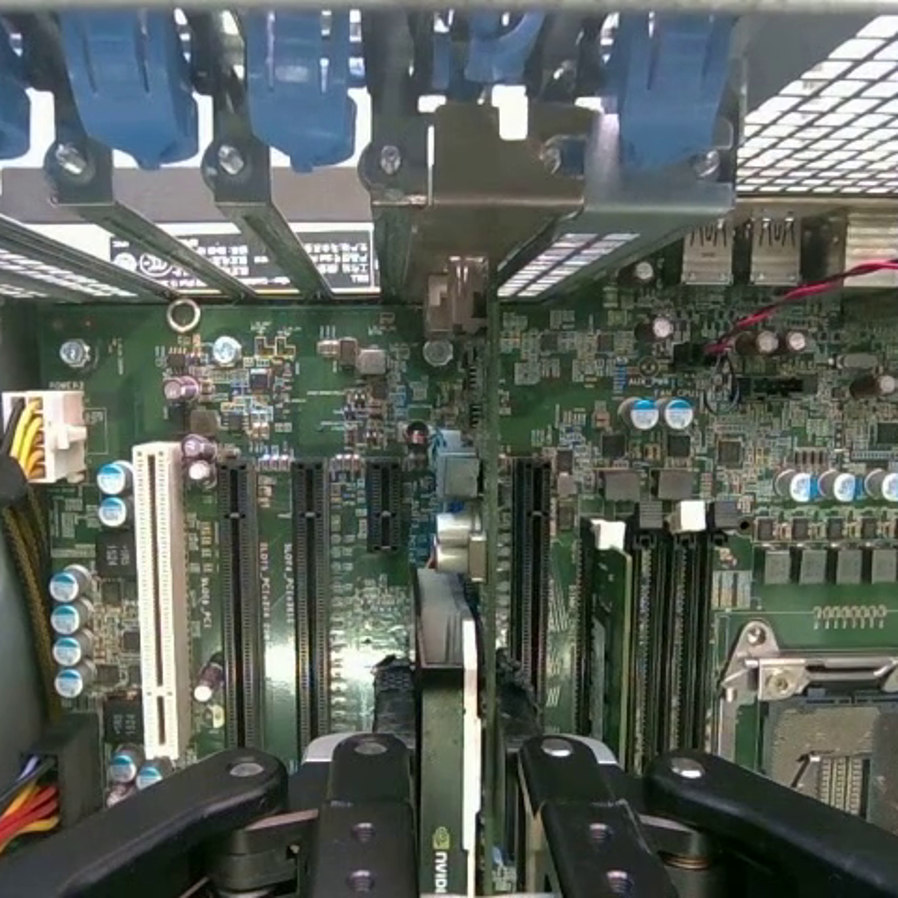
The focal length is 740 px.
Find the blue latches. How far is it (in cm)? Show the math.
Pixel: (298, 77)
Edges: (247, 93), (346, 88)
Apparent span = sqrt((346 - 247)^2 + (93 - 88)^2) = 99 px
Physical span: about 1.1 cm
Depth = focal length * physical span / apparent span = 740 * 1.1 / 99 = 8.2 cm
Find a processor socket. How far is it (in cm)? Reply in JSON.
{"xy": [859, 721], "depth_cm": 21.5}
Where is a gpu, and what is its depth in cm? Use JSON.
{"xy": [446, 657], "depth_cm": 13.3}
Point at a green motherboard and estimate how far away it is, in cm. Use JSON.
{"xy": [318, 395], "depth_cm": 20.5}
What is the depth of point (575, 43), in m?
0.09
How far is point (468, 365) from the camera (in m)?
0.20
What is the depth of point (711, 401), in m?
0.21
